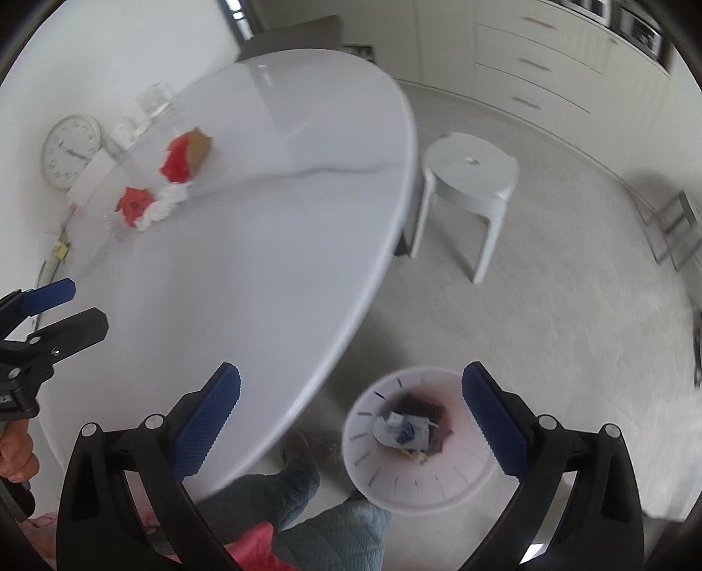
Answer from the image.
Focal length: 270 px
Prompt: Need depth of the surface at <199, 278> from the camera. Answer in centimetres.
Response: about 26.6 cm

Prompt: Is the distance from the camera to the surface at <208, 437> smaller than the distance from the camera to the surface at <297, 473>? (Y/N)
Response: Y

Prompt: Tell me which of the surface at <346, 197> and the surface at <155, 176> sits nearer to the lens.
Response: the surface at <346, 197>

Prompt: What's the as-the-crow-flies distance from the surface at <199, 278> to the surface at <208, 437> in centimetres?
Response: about 23.3 cm

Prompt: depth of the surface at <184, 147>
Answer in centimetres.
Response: about 32.2 cm

